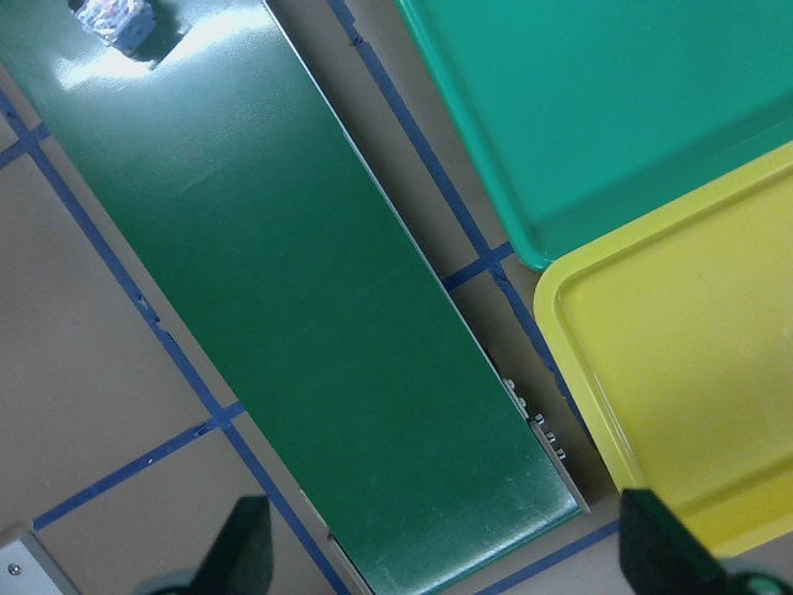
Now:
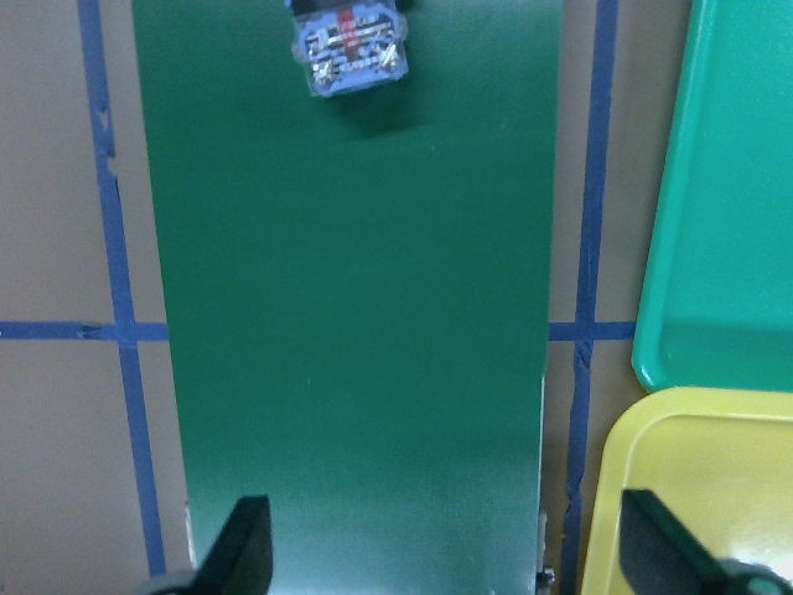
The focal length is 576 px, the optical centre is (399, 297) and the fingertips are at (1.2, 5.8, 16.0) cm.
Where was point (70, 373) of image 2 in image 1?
[203, 463]
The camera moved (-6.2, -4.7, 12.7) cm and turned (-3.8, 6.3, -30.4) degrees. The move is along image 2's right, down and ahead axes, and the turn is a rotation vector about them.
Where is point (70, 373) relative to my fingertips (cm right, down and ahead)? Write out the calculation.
Match in image 1: (203, 463)
Lens distortion: small
Without the rotation = (203, 463) rotated by (3.8, -6.3, 30.4) degrees = (84, 289)
Disparity in y = 289 - 373 = -84 px
Pixels from centre = 289 - 297 = -8 px
Depth = (focal length * move down - pixels from centre * move ahead) / disparity = (576 * (-4.7) - (-8) * 12.7) / (-84) = (-2707.2 - (-101.6)) / (-84) = -2605.6 / (-84) = 31.0 cm
Right of the camera = (x - centre x) * depth / focal length = (70 - 399) * 31.0 / 576 = -17.7 cm
Down from the camera = (y - centre y) * depth / focal length = (373 - 297) * 31.0 / 576 = 4.1 cm
From the fingertips = (right, down, depth) - fingertips = (-17.7, 4.1, 31.0) - (1.2, 5.8, 16.0) = (-18.9, -1.7, 15.0) cm
Between the fingers? no
